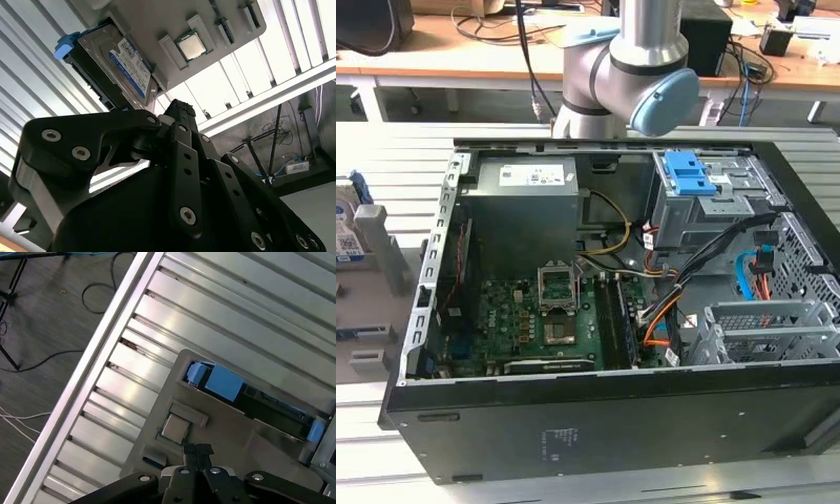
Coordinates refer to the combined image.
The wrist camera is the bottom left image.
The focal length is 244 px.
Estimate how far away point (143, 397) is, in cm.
35.1
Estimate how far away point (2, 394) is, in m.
1.183
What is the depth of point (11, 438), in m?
1.180
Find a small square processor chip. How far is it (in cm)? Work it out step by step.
Position in the image: (175, 427)
Endpoints: (169, 440), (181, 417)
Span in the image = sqrt((181 - 169)^2 + (440 - 417)^2) = 26 px
Real span: about 3.4 cm
Depth = focal length * real span / span in the image = 244 * 3.4 / 26 = 31.9 cm
